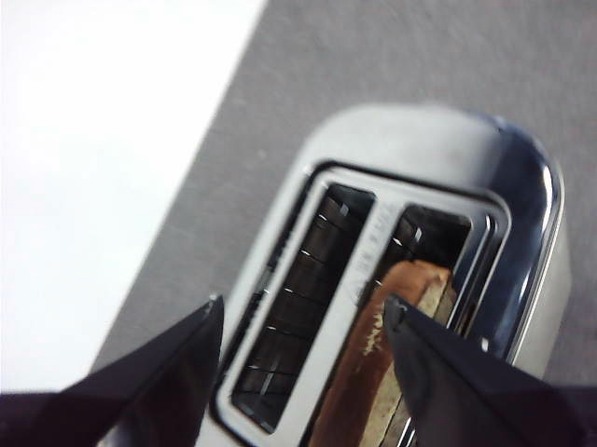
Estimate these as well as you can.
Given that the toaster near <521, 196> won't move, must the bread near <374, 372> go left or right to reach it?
right
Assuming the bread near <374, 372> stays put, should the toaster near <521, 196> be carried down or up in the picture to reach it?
down
